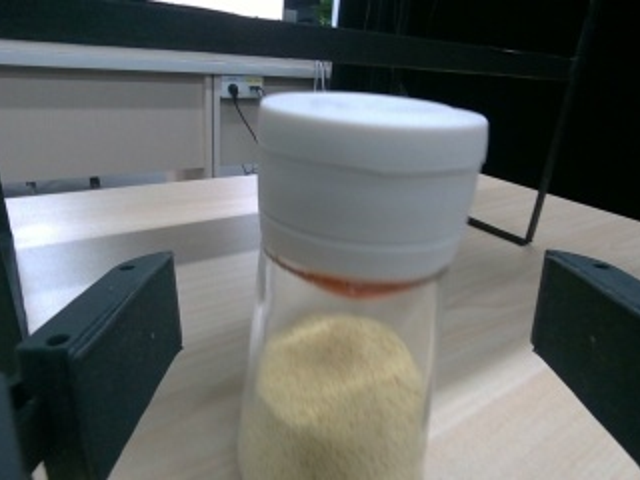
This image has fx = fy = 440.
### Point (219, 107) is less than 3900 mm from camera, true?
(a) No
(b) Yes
b

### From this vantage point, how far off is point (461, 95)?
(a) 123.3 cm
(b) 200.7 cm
a

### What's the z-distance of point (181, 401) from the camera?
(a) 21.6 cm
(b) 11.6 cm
a

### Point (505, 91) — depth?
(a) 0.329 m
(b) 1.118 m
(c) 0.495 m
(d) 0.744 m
b

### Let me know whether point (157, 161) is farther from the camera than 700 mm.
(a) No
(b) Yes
b

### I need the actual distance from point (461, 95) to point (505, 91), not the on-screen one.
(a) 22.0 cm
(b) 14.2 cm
b

